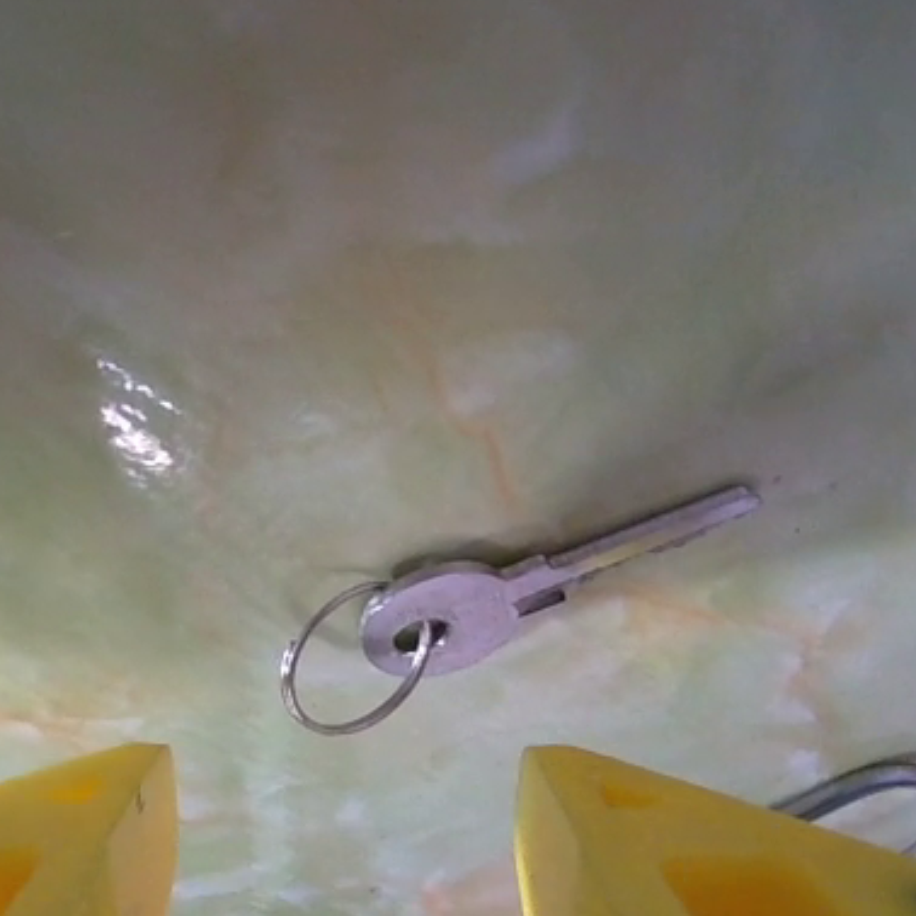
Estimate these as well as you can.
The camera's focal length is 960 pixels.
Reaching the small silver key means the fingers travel 13 mm to the right, 7 mm up and 11 mm forward.
